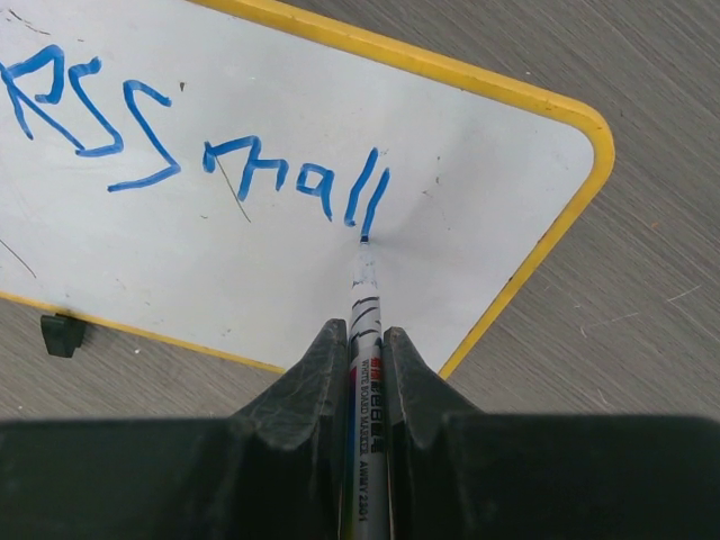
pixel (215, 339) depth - 26.3 centimeters.
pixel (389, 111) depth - 14.8 centimeters.
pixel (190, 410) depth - 31.3 centimeters.
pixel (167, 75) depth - 15.4 centimeters.
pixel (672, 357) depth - 33.9 centimeters.
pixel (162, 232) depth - 21.0 centimeters.
